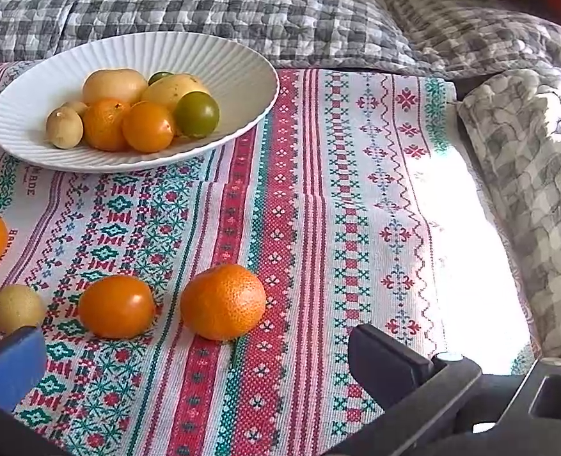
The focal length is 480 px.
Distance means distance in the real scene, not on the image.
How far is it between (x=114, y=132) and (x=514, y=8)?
43.8cm

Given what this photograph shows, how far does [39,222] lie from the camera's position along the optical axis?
0.878ft

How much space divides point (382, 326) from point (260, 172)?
13.5cm

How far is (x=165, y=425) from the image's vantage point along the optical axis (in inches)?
7.16

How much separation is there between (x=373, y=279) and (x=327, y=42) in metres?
0.241

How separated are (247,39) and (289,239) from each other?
0.765ft

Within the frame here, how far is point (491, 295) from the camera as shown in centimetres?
23.8

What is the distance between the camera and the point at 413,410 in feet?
0.240

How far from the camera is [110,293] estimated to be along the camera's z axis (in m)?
0.205

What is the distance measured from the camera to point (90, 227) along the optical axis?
0.878 feet

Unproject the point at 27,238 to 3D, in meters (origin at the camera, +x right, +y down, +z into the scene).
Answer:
(-0.152, 0.007, 0.260)

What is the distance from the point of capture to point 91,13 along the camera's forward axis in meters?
0.435

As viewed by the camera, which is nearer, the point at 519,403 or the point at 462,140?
the point at 519,403

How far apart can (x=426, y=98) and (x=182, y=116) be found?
0.645ft

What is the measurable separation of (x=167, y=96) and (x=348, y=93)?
0.146m

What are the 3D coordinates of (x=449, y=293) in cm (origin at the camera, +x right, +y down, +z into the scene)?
(9.0, 3.4, 24.0)

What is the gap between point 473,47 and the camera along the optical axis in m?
0.384

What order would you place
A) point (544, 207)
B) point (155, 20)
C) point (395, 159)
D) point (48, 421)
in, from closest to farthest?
point (48, 421) → point (544, 207) → point (395, 159) → point (155, 20)

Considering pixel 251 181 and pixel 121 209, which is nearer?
pixel 121 209

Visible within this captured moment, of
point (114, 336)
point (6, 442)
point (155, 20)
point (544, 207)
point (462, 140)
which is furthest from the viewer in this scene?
point (155, 20)

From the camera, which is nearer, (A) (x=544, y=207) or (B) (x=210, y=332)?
(B) (x=210, y=332)

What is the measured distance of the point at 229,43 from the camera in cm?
38.0

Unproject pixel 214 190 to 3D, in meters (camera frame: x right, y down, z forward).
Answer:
(-0.039, -0.022, 0.280)
